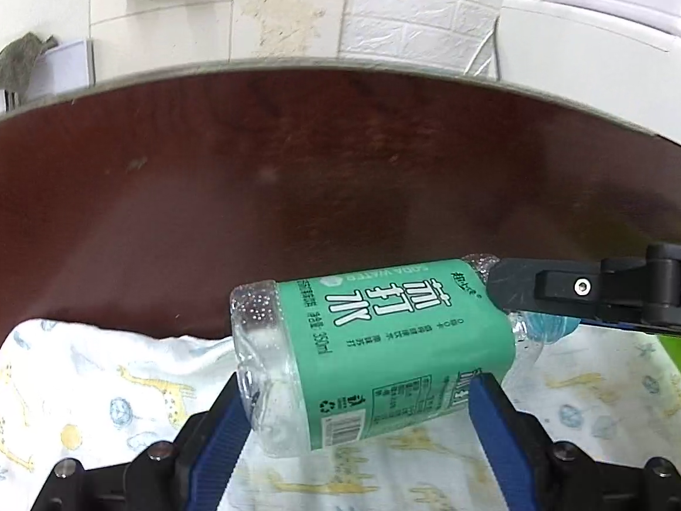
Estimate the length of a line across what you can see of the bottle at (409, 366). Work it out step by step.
Actual size ≈ 5.9 cm
Opposite edges: (398, 267), (416, 423)
Size in pixels = √((416 - 398)² + (423 - 267)²) = 157 px
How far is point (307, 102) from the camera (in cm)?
13.0
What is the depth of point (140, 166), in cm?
12.9
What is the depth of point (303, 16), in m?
0.49
